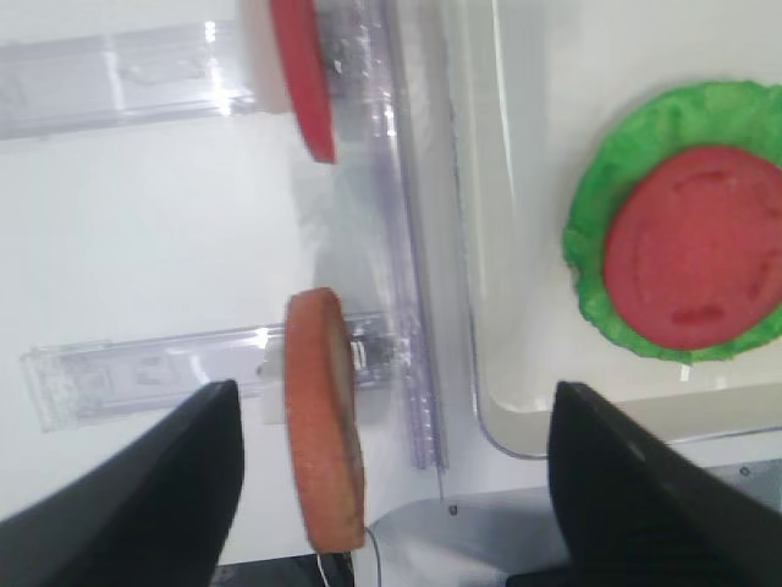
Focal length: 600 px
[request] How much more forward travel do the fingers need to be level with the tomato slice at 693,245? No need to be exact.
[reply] approx. 13 cm
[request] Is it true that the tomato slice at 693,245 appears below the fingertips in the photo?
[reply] no
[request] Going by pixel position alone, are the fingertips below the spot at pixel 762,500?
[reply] no
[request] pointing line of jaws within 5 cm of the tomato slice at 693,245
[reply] no
